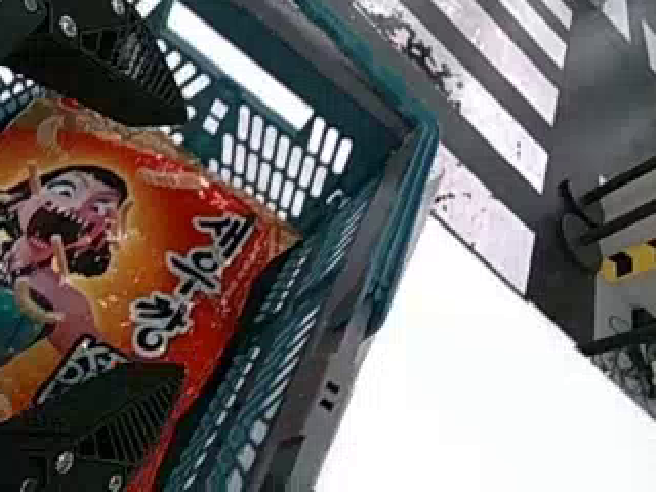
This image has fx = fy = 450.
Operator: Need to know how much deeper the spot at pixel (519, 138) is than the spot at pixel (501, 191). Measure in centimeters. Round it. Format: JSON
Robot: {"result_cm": 35}
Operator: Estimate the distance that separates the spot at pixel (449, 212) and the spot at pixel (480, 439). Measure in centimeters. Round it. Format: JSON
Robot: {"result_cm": 148}
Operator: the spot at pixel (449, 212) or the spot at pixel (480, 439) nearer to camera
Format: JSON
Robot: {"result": "spot at pixel (480, 439)"}
